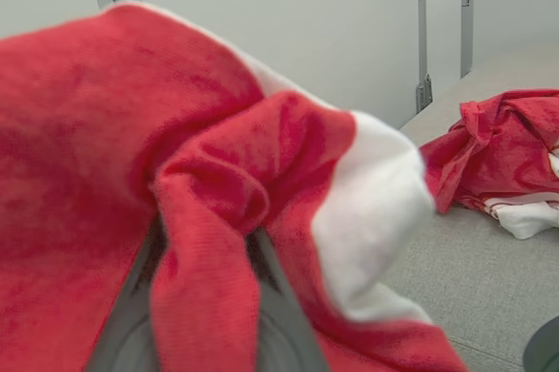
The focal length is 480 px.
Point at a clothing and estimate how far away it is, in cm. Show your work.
Pixel: (525, 160)
Edges: (522, 238), (536, 90)
Span in pixels = √((536 − 522)² + (238 − 90)²) = 149 px
True span ≈ 15.0 cm
Distance from the camera = focal length × true span / span in pixels = 480 × 15.0 / 149 = 48.3 cm
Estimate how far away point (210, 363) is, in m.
0.068
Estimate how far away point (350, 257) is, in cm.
8.6
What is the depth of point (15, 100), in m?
0.092
